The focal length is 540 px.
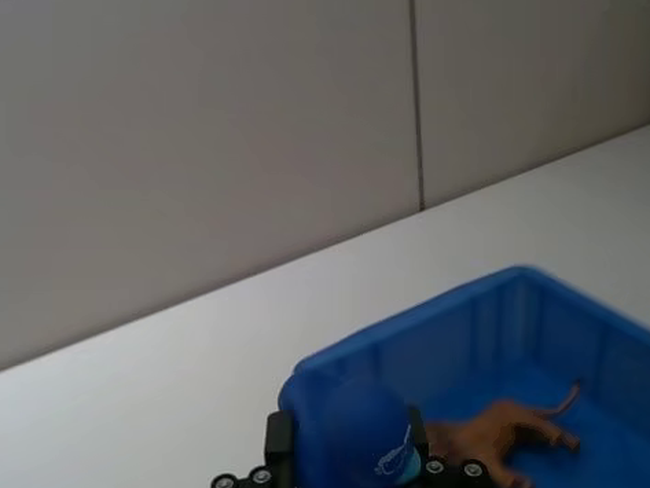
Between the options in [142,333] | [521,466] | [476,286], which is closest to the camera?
[521,466]

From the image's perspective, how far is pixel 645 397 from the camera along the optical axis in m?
0.285

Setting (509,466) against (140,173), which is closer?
(509,466)

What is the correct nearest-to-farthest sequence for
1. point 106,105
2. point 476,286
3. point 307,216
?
point 476,286 → point 106,105 → point 307,216

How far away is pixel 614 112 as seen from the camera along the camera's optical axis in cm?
71.7

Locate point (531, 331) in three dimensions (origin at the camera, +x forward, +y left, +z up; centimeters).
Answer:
(35.0, -13.3, -5.7)

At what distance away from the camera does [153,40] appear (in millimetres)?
404

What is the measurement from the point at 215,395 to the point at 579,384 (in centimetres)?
23.4

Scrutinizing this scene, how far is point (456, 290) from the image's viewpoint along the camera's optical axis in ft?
1.081

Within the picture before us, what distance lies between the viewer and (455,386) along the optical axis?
0.344 m

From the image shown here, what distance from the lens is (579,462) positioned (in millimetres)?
289

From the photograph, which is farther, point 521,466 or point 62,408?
point 62,408

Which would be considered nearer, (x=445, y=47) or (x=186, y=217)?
(x=186, y=217)

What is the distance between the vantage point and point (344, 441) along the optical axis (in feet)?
0.494

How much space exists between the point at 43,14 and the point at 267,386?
0.297m

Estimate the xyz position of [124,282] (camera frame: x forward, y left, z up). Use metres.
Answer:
(0.456, 0.170, -0.033)

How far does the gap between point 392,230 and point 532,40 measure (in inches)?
10.48

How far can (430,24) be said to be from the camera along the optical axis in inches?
20.72

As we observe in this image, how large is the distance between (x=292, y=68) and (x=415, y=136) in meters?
0.161

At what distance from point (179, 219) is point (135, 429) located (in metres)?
0.182

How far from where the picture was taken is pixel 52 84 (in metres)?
0.380

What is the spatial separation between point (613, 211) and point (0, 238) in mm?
560

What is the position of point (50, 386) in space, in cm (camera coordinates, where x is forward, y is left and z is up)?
(39.1, 20.1, -10.5)
